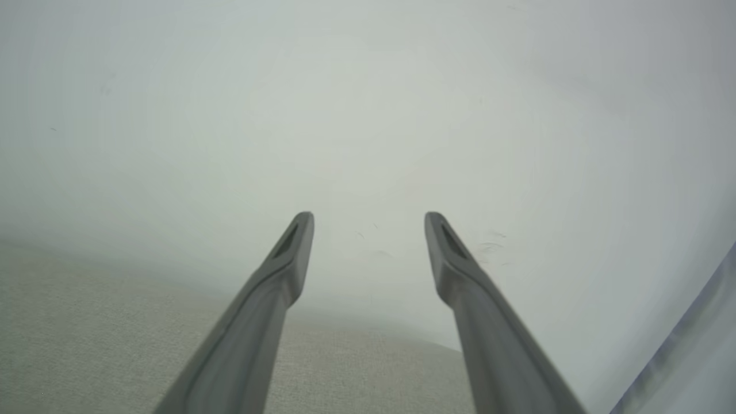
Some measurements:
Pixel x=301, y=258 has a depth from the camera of 8.8 cm.
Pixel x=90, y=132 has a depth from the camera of 49.5 cm.
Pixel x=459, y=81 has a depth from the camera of 47.3 cm.
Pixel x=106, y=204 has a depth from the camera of 52.9 cm.
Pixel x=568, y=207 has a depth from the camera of 52.9 cm.
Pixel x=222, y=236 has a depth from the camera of 54.6 cm.
